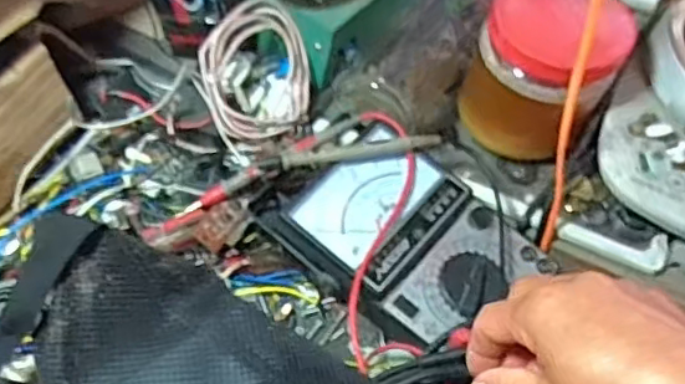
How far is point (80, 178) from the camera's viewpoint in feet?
1.658

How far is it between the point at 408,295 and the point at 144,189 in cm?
20.8

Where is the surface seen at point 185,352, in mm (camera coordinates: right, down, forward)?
(-90, 92, 402)

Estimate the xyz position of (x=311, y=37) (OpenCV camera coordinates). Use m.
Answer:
(-0.025, -0.117, 0.556)

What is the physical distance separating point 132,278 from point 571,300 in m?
0.232

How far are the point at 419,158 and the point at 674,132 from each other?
17.5 cm

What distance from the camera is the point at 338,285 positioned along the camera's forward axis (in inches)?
19.02

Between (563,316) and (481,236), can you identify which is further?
(481,236)

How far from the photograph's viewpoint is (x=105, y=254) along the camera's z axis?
0.397 metres

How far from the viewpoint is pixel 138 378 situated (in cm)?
39.1

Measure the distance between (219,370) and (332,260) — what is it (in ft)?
0.375

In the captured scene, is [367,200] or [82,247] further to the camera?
[367,200]

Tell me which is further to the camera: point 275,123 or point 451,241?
point 275,123

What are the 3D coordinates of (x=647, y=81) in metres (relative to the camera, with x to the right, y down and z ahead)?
(0.220, -0.080, 0.566)

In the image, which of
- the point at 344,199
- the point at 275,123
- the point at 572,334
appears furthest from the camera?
the point at 275,123

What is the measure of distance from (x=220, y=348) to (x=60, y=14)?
295 millimetres

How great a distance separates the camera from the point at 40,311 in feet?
1.267

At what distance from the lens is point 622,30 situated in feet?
1.672

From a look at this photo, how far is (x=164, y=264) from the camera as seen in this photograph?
41.2 cm

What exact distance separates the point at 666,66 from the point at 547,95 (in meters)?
0.108

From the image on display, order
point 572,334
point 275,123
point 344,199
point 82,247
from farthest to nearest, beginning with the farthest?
point 275,123
point 344,199
point 82,247
point 572,334

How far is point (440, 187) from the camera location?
0.508 meters

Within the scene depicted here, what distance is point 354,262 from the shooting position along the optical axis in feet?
1.562
